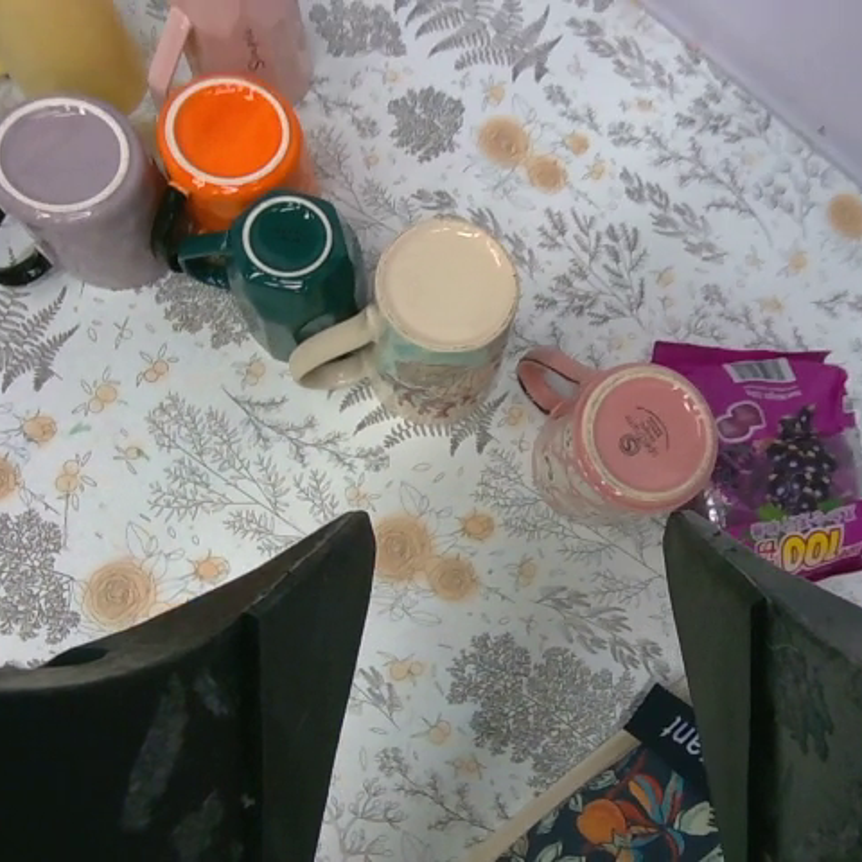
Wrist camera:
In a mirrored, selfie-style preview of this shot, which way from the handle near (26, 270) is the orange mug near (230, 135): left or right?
left
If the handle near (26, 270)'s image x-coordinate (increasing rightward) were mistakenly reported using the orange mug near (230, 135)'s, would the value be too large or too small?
too large
